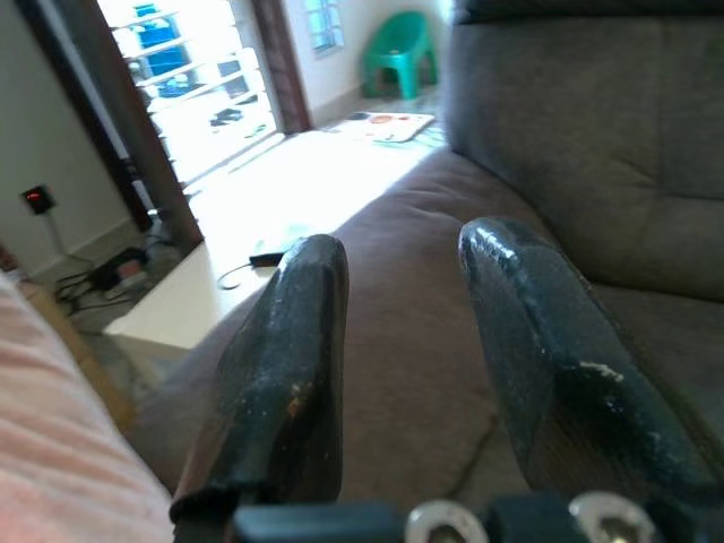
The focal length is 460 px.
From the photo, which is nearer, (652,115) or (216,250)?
(652,115)

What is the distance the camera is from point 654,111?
0.512 meters

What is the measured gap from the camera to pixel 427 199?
590mm

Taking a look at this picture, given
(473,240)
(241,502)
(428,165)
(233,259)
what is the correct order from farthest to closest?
(233,259) → (428,165) → (473,240) → (241,502)

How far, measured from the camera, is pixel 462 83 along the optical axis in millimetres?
635

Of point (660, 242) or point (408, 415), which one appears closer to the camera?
point (408, 415)

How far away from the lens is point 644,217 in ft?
1.781

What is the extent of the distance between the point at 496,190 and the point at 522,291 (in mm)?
575

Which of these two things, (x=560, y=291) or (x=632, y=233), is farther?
(x=632, y=233)

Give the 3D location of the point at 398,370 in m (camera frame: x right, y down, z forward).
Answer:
(0.034, 0.095, 0.392)

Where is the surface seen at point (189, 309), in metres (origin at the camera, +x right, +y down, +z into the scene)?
(-0.323, 0.091, 0.857)

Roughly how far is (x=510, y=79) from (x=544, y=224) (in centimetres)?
19.4

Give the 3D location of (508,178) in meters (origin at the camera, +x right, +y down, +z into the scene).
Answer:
(0.204, -0.114, 0.617)

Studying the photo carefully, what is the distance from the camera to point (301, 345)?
0.060 metres

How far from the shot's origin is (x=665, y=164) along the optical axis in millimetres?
518

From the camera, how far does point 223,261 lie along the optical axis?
96.7cm

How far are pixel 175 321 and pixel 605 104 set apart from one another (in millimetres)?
762

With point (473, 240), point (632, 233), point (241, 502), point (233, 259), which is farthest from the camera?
point (233, 259)

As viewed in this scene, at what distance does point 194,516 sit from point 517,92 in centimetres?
62.0

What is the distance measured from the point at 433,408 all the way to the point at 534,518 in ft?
1.151

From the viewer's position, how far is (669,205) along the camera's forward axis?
0.528m

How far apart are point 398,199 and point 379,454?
34.7 cm

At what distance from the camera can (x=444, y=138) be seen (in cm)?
71.1
